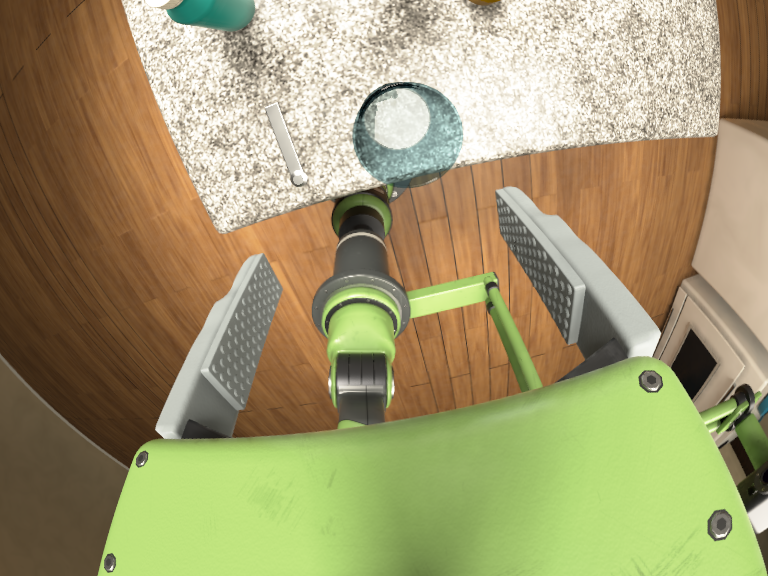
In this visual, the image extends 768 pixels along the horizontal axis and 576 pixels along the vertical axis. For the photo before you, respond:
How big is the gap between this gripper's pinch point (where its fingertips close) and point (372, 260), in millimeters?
468

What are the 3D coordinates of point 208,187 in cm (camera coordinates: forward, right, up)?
(43.1, -25.7, 14.7)

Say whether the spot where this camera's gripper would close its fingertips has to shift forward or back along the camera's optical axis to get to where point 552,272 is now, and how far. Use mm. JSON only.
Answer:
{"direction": "back", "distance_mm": 56}

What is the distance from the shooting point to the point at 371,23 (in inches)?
12.45

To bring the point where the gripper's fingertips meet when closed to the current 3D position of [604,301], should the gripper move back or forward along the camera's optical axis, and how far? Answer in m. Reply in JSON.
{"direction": "back", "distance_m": 0.078}

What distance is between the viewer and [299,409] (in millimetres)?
2382

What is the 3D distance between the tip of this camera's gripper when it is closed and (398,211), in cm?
135.9

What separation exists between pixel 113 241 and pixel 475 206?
1916mm

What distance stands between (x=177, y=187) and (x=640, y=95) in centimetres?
166.1

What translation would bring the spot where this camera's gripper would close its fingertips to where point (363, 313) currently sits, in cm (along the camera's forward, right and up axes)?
(35.4, -2.9, -5.8)

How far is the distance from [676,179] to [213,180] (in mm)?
2194

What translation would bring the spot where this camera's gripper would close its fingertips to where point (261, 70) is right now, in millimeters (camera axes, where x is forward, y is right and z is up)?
(196, -152, 253)

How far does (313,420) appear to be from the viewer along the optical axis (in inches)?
97.89

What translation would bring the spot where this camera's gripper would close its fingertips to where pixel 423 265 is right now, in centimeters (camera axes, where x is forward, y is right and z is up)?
(150.2, 19.6, 9.1)

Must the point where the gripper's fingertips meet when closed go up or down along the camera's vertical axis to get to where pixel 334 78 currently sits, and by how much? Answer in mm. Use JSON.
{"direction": "up", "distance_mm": 239}

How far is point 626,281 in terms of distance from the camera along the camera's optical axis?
1.787 m

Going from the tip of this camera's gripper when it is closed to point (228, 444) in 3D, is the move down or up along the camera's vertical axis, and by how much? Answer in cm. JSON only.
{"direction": "down", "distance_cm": 4.9}

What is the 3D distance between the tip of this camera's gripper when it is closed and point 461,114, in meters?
0.339

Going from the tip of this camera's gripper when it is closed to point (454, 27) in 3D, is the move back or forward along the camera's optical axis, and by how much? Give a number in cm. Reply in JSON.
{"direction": "forward", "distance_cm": 17.6}

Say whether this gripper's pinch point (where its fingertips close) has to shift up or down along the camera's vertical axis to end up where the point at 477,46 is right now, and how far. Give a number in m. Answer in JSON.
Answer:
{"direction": "up", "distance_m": 0.283}
